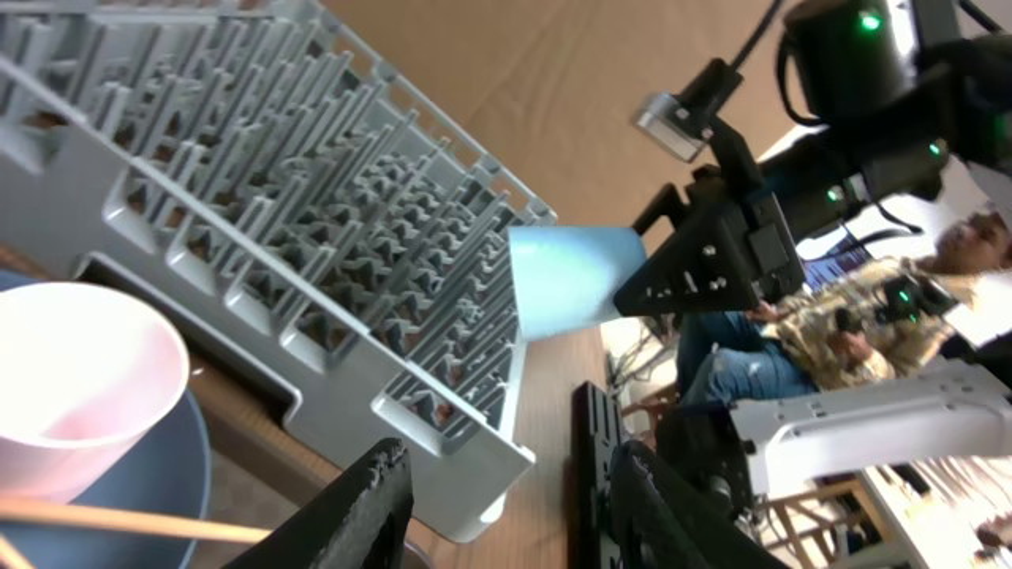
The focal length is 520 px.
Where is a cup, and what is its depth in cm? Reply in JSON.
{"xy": [92, 350], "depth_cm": 22.5}
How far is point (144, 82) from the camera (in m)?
0.418
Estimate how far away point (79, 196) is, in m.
0.284
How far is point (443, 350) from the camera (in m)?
0.392
